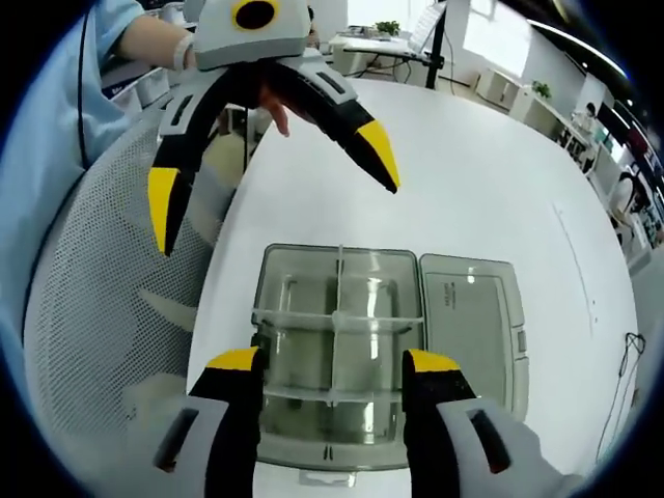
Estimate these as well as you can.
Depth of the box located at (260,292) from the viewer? 14.6 centimeters
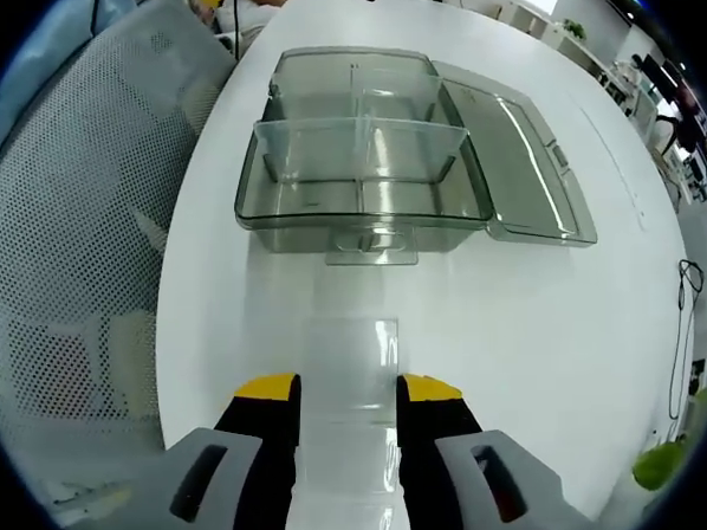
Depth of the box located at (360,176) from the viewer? 15.5 centimeters
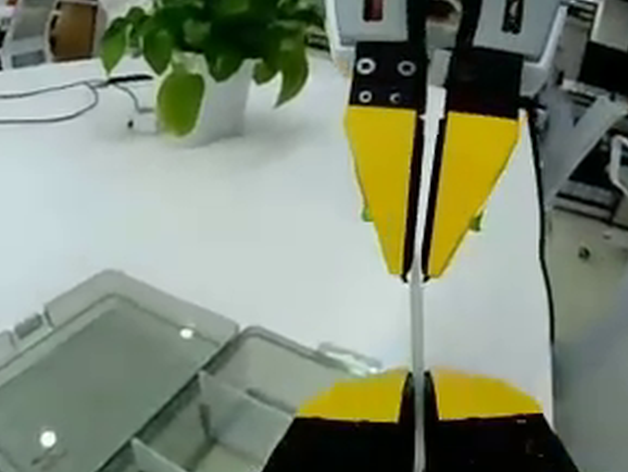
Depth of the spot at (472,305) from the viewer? 38.5 centimeters
